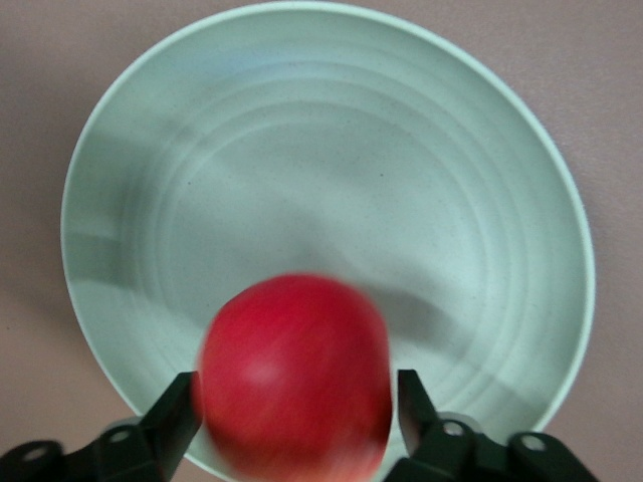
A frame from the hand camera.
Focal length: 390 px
Guess how far point (x=68, y=41) is from the lens. I need it in cm. Number only.
Answer:
17.7
Please tell me the depth of point (x=486, y=467) as seen from the camera. I need it in cm. Number only.
Answer:
9.9
Say whether point (x=163, y=180) is located less than 9.3 cm from the camera that shot this.
Answer:
no
Camera-to-point (x=285, y=20) range (cm)? Number only.
Answer:
13.9
